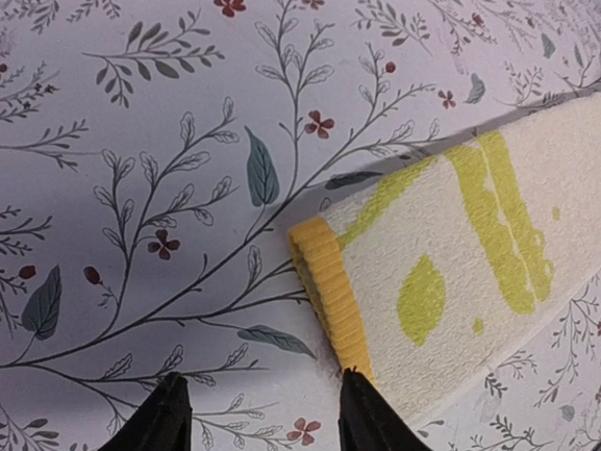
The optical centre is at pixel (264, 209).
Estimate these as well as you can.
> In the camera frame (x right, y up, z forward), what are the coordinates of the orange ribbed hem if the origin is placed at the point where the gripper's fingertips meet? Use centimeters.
(1.8, 3.8, 3.5)
